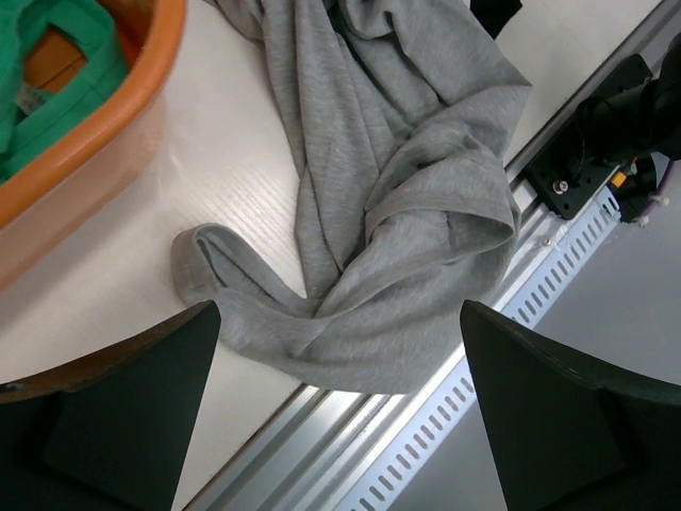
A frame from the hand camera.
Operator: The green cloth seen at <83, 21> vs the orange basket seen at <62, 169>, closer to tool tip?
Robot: the orange basket
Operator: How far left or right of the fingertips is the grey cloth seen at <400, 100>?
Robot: right 50 millimetres
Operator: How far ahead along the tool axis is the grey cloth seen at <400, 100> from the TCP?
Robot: roughly 246 millimetres
